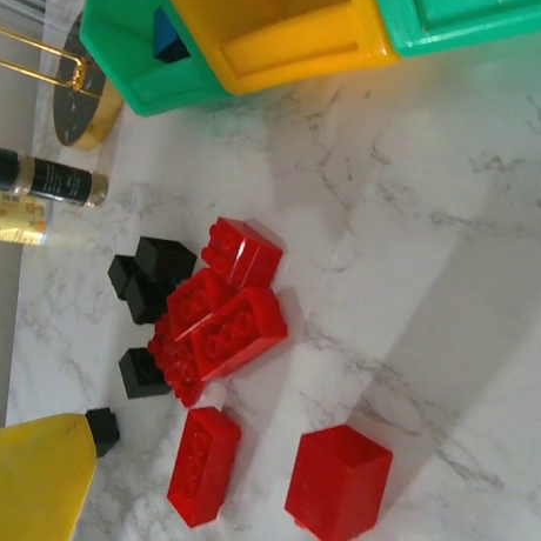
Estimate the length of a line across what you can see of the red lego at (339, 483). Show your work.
Actual size ≈ 4.3 cm
Opposite edges: (293, 472), (383, 495)
Apparent size = √((383 − 293)² + (495 − 472)²) = 93 px
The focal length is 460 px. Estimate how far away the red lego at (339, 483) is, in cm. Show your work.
Distance = focal length × actual size / apparent size = 460 × 4.3 / 93 = 21.3 cm
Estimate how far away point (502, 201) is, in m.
0.191
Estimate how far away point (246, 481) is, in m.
0.282
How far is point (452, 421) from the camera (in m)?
0.197
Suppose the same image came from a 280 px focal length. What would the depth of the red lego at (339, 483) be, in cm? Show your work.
Distance = focal length × actual size / apparent size = 280 × 4.3 / 93 = 12.9 cm
